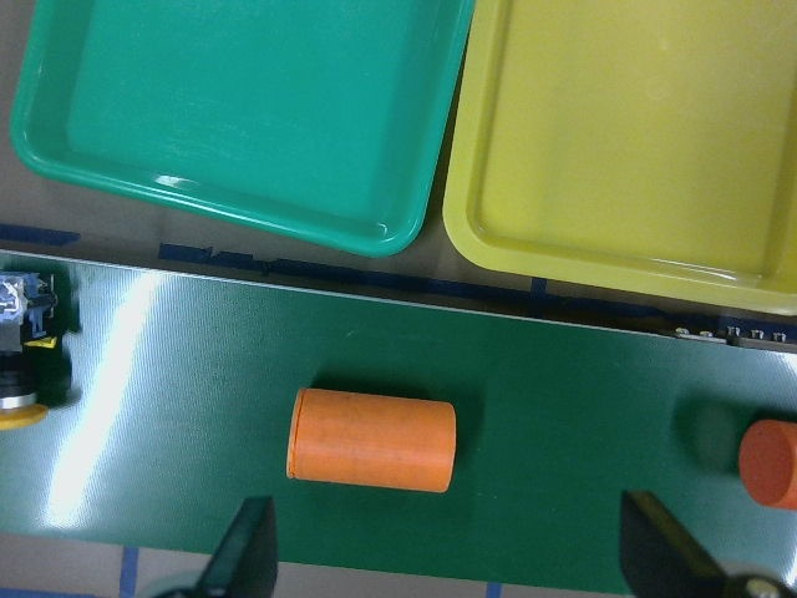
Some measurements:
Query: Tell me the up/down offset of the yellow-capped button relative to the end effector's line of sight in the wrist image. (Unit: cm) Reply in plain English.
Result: 1.1 cm up in the tool frame.
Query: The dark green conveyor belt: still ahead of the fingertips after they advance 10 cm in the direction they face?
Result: Yep.
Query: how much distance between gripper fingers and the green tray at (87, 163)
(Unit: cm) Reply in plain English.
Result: Around 30.9 cm, I'd say.
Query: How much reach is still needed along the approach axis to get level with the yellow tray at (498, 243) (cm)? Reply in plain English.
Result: 21.2 cm or so.
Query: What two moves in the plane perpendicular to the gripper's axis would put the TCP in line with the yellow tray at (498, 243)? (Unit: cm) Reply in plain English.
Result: The gripper should go 4.9 cm right and 7.0 cm up.
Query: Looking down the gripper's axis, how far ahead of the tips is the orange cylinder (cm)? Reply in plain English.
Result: Close to 12.1 cm.
